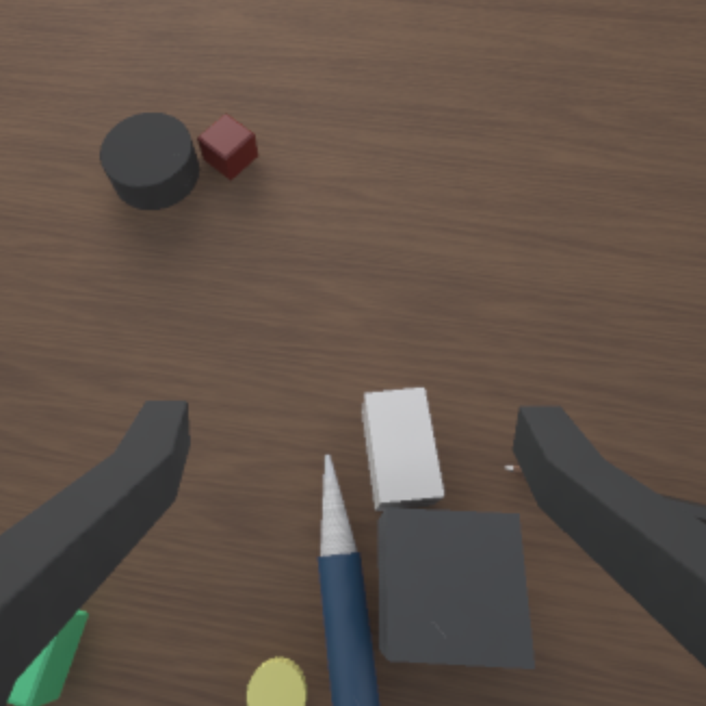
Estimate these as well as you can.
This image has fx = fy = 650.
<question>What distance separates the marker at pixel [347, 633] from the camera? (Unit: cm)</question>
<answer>27.2 centimeters</answer>
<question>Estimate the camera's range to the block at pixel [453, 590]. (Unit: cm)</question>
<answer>24.9 centimeters</answer>
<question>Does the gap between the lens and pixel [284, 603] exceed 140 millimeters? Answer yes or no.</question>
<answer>yes</answer>
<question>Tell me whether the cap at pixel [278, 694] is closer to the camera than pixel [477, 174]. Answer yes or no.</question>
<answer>yes</answer>
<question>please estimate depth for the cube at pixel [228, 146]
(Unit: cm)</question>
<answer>34.0 centimeters</answer>
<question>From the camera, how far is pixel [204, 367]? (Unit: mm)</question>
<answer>323 millimeters</answer>
